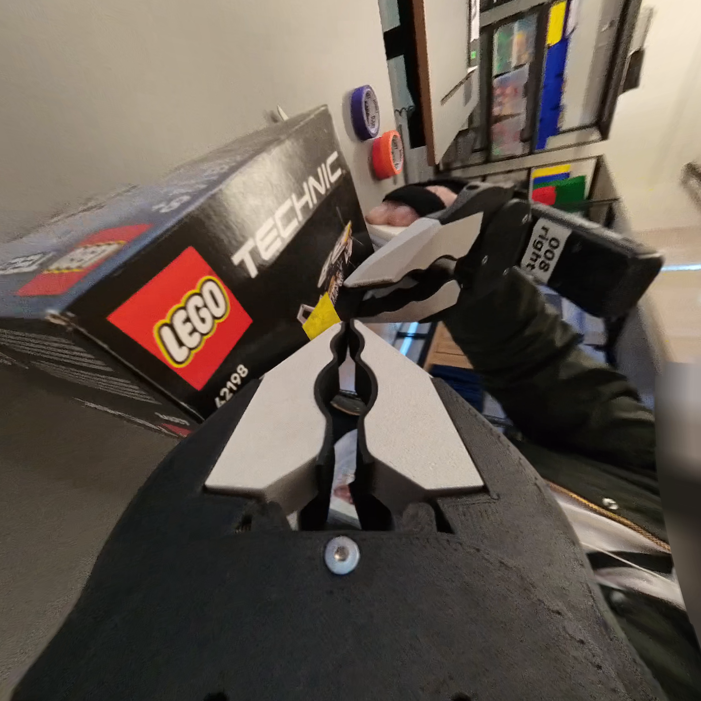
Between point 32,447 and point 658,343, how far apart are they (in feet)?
7.311

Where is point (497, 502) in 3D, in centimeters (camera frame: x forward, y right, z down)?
(6.1, 3.1, 3.2)

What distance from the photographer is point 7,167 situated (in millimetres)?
222

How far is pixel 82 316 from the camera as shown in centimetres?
6.2

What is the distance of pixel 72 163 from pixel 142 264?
0.297 meters

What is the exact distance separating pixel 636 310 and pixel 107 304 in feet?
8.064

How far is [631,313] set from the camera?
6.069ft

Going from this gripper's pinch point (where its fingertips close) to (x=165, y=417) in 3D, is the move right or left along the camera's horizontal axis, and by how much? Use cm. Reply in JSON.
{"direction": "left", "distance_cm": 6.0}

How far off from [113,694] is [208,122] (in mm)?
474

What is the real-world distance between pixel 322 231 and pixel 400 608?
13.2cm

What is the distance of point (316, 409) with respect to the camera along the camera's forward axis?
0.277 feet

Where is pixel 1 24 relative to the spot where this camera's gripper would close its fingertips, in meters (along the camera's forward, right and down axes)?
(0.060, -0.252, -0.222)

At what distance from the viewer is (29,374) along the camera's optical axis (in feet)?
0.455

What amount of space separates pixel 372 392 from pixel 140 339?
0.064 m

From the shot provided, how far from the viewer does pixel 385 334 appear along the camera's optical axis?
2514 mm

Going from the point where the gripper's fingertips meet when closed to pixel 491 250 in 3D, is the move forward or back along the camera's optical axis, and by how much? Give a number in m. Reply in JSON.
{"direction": "forward", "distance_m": 0.055}

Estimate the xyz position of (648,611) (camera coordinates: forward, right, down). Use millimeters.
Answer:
(263, 266, 233)

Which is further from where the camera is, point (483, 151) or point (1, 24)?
point (483, 151)

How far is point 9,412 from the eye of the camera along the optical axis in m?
0.235

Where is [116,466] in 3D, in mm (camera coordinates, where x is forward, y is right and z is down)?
(304, -242, 119)

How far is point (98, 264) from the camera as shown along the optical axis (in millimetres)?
70

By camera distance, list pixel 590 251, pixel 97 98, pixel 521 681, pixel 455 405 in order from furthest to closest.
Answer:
pixel 97 98 → pixel 590 251 → pixel 455 405 → pixel 521 681

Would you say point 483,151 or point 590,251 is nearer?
point 590,251

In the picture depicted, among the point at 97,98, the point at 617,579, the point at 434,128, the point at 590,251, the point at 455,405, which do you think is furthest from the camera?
the point at 434,128

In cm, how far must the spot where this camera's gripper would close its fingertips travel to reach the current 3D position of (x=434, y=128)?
126.5

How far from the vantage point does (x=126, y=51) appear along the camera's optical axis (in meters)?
0.280

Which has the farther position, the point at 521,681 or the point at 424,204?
the point at 424,204
